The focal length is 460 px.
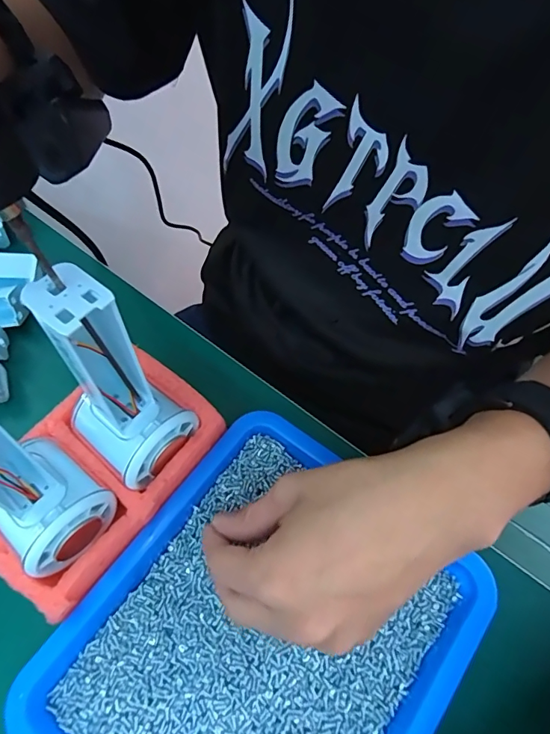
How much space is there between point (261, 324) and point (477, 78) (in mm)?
249

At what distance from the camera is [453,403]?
0.267 meters

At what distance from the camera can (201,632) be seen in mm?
251

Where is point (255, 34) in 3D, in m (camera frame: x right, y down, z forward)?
(-0.011, -0.173, 0.240)

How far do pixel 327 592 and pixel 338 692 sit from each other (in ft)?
0.314

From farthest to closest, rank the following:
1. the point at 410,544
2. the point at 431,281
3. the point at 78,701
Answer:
the point at 431,281 > the point at 78,701 > the point at 410,544

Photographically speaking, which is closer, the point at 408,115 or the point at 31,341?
the point at 408,115

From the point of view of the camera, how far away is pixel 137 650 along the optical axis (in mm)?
245

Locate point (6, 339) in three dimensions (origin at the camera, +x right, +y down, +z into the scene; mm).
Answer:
(-211, -21, 342)

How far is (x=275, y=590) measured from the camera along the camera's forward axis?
0.179 meters

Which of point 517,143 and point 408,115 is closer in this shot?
point 517,143

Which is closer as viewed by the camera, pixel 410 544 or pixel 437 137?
pixel 410 544

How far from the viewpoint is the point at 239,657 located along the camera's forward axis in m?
0.245

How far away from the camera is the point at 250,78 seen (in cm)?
26.1

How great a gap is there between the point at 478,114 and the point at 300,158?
0.108 meters

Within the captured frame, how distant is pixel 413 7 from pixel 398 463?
0.188 meters

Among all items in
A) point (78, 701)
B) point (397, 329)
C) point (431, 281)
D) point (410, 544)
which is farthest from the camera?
point (397, 329)

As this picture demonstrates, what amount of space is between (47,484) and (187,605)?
0.349 feet

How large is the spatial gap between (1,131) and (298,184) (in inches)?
8.35

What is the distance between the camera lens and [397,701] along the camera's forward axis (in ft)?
0.769

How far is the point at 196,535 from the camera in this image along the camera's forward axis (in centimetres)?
27.3

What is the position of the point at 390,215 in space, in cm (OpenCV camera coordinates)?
(6.9, -9.2, 28.5)

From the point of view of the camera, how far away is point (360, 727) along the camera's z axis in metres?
0.229
